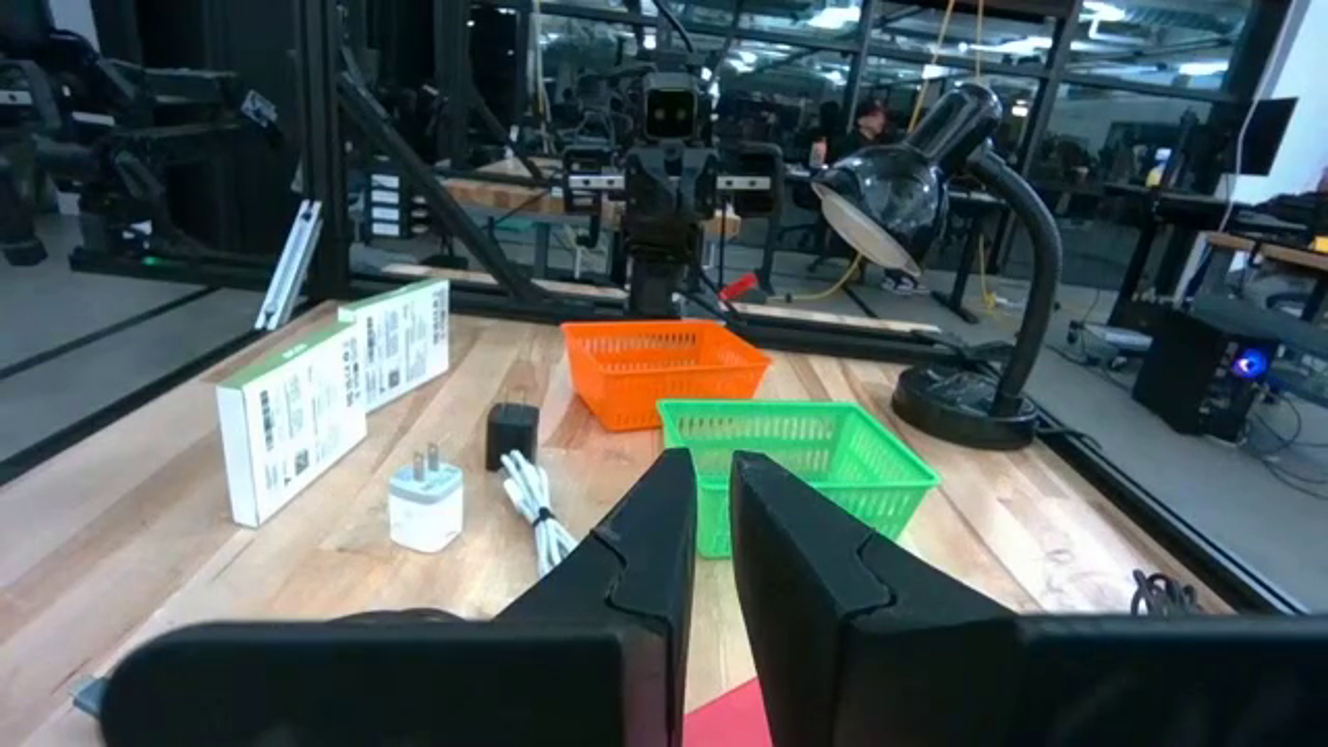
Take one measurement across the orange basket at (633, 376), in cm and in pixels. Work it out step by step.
Real span ≈ 15.8 cm
Edges: (573, 376), (762, 376)
Span in pixels = 762 - 573 = 189 px
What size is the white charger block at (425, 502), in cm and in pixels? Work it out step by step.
Real span ≈ 4.5 cm
Edges: (425, 469), (425, 550)
Span in pixels = 550 - 469 = 81 px
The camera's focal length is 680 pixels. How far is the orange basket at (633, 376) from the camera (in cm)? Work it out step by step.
Depth = focal length · real span / span in pixels = 680 · 15.8 / 189 = 56.8 cm
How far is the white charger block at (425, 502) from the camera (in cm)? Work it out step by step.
Depth = focal length · real span / span in pixels = 680 · 4.5 / 81 = 37.8 cm
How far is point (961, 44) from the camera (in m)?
4.15
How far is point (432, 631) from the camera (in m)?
0.04
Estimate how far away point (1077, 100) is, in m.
4.16
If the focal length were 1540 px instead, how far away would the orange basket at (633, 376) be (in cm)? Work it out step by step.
Depth = focal length · real span / span in pixels = 1540 · 15.8 / 189 = 128.7 cm
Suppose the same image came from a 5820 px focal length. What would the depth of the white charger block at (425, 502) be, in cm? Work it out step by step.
Depth = focal length · real span / span in pixels = 5820 · 4.5 / 81 = 323.3 cm
